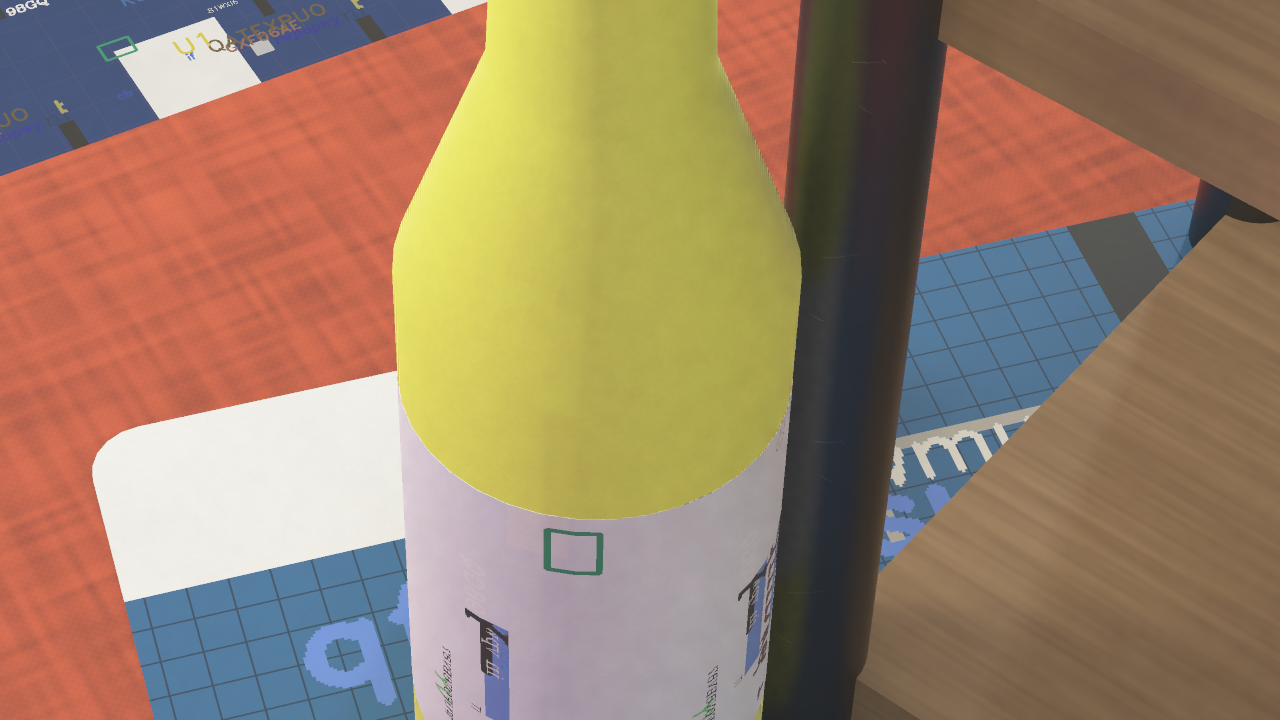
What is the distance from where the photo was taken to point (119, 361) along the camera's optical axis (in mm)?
621

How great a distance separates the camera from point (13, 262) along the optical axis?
63.9 cm

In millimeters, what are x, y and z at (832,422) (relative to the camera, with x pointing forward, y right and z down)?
(494, 31, 10)

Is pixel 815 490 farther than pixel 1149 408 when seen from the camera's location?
No

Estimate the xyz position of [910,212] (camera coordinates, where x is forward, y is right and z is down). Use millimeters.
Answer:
(463, 41, -22)

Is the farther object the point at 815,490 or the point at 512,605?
the point at 815,490

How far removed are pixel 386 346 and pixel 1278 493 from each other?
0.180 meters

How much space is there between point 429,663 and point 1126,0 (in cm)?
16.0

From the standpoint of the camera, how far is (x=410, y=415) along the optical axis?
458 mm

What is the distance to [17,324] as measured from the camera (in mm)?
627

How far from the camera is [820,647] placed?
539 millimetres

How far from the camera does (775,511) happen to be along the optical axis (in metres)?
0.478

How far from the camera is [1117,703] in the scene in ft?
1.804

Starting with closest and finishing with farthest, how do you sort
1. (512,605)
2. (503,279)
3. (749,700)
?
1. (503,279)
2. (512,605)
3. (749,700)

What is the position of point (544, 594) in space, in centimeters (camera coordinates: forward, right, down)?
(46.2, -1.4, 3.5)

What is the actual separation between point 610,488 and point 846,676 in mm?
120

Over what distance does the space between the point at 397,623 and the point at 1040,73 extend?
201mm

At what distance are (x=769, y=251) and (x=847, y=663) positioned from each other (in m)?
0.130

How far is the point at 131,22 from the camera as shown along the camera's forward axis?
1.825 metres

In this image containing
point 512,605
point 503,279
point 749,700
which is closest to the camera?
point 503,279

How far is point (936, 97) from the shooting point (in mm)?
450

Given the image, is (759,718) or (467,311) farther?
(759,718)

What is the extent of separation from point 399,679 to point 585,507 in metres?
0.134
